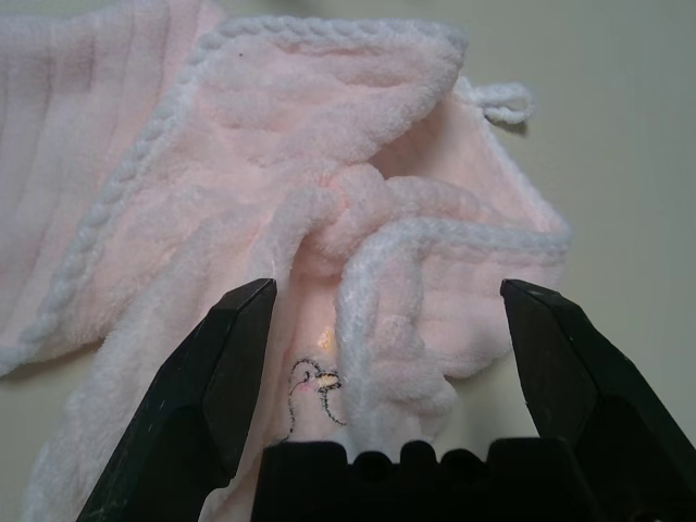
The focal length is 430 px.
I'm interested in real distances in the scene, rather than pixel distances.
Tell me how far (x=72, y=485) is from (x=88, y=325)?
5.4 centimetres

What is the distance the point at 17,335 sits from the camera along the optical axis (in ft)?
0.483

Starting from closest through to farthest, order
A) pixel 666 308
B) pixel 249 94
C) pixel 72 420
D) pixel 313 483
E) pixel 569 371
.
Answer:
pixel 313 483, pixel 569 371, pixel 72 420, pixel 249 94, pixel 666 308

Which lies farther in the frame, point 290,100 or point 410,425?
point 290,100

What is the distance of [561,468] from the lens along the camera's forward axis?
6.1cm

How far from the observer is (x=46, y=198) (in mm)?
167

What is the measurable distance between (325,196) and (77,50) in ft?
0.475

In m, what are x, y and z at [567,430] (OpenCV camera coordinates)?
(0.045, 0.034, 0.086)

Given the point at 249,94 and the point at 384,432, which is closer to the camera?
the point at 384,432

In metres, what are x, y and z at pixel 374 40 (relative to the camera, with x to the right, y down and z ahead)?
(0.013, -0.089, 0.172)

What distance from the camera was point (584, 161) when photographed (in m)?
0.258

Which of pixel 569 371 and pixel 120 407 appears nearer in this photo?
pixel 569 371

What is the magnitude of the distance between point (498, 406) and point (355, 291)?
9.2 cm

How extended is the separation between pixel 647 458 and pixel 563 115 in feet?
0.833

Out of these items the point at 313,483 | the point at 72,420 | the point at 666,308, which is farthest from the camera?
the point at 666,308

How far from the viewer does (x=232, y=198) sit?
15.8 centimetres

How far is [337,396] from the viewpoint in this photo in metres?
0.141

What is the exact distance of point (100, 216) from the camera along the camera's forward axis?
151mm

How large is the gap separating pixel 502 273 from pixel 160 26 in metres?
0.193

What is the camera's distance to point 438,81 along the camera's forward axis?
17.7cm

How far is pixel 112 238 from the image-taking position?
5.92 inches

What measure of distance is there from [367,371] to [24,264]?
0.132m

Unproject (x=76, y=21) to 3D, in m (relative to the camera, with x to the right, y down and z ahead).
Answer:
(-0.124, -0.112, 0.196)
